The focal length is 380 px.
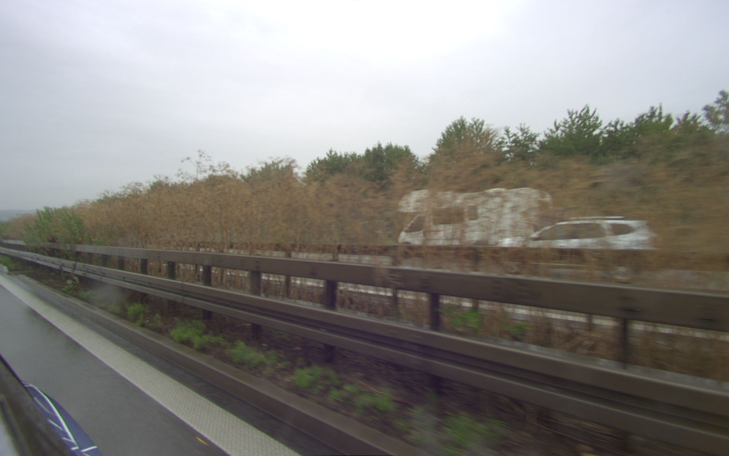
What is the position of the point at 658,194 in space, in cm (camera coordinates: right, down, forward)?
(233, -24, 294)

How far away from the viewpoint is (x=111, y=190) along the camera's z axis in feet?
35.5

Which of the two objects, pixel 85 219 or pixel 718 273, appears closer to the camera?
pixel 718 273

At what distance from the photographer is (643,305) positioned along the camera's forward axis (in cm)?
209

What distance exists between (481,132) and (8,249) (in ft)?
87.7

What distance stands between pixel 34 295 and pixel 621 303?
1159 centimetres

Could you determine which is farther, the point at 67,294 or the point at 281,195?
the point at 67,294

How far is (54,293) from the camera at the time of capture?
338 inches

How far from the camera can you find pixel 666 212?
261 centimetres

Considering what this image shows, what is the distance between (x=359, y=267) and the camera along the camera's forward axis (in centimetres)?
587

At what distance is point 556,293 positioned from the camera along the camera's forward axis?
7.91 ft

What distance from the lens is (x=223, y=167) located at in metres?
6.60

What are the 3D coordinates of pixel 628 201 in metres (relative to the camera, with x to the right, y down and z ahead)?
(2.22, -0.20, 3.11)

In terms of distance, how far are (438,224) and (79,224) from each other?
11150 mm

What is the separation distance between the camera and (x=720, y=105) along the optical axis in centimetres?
319

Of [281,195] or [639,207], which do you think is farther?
[281,195]

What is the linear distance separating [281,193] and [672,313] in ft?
15.3

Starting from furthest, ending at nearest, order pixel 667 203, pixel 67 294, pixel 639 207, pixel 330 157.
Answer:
pixel 330 157
pixel 67 294
pixel 639 207
pixel 667 203

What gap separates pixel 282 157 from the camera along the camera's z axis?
564cm

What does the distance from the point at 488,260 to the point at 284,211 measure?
11.7 ft

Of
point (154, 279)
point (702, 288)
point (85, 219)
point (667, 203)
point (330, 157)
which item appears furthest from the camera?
point (330, 157)

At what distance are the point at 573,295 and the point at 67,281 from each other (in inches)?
509

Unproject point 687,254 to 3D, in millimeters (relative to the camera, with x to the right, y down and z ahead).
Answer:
(2069, 172, 2388)
